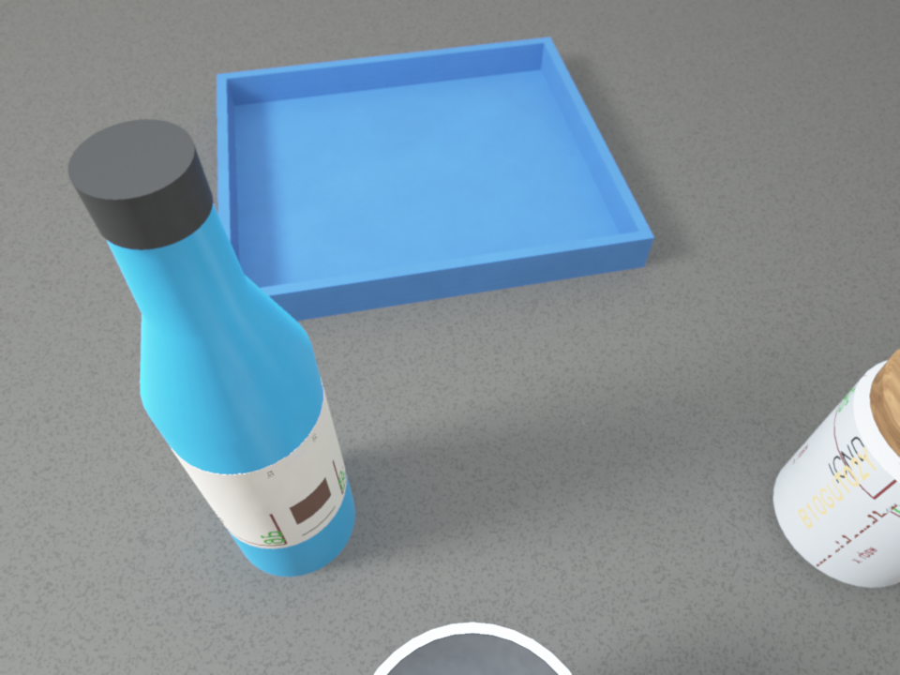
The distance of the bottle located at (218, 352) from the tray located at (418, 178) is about 32 centimetres.
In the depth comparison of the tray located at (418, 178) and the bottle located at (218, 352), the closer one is the bottle.
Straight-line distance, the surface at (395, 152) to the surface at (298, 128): 8 centimetres.
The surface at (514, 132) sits 54 centimetres from the camera.
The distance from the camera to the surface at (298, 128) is 54 centimetres.
